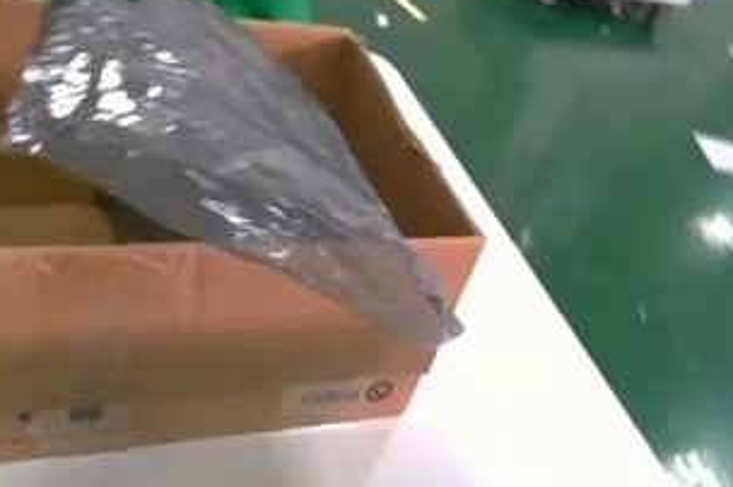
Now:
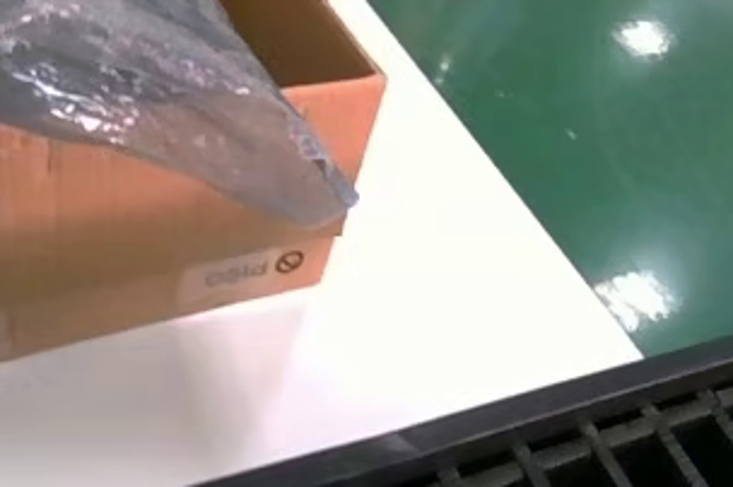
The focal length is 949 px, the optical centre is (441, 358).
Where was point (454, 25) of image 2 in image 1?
[538, 200]
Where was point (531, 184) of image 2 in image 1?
[599, 355]
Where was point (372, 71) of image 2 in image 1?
[473, 232]
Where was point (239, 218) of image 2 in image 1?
[341, 347]
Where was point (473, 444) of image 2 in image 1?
out of view
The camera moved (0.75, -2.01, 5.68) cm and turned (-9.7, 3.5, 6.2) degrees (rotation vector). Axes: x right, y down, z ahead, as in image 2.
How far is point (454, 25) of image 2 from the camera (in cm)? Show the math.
Match in image 1: (538, 200)
Lens distortion: small
Without the rotation = (538, 200) rotated by (9.7, -3.5, -6.2) degrees = (455, 23)
Shift in y = 23 − 25 = -2 px, too small to triangulate
Depth by eye ≈ 218.1 cm
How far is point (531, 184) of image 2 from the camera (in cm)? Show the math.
Match in image 1: (599, 355)
Lens distortion: small
Without the rotation = (599, 355) rotated by (9.7, -3.5, -6.2) degrees = (532, 179)
Shift in y = 179 − 184 = -5 px, too small to triangulate
Depth by eye ≈ 190.9 cm
